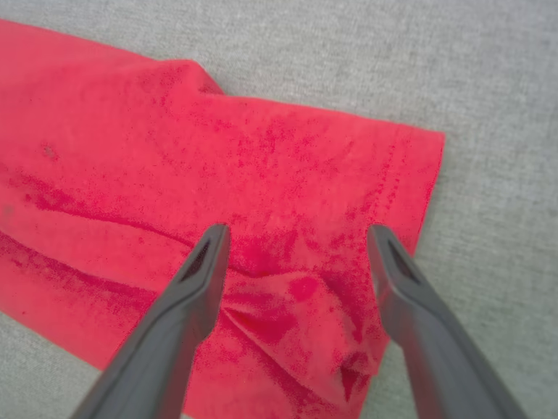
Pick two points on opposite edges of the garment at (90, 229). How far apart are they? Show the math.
Real span ≈ 13.4 cm
Endpoints: (58, 344), (140, 56)
Apparent span = √((140 - 58)² + (344 - 56)²) = 299 px
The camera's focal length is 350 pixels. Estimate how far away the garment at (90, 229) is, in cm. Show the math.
Depth = focal length · real span / apparent span = 350 · 13.4 / 299 = 15.7 cm
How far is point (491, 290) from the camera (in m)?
0.121
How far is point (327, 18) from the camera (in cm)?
15.9
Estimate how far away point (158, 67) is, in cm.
15.1
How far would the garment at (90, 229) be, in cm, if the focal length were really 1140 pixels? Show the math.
Depth = focal length · real span / apparent span = 1140 · 13.4 / 299 = 51.1 cm
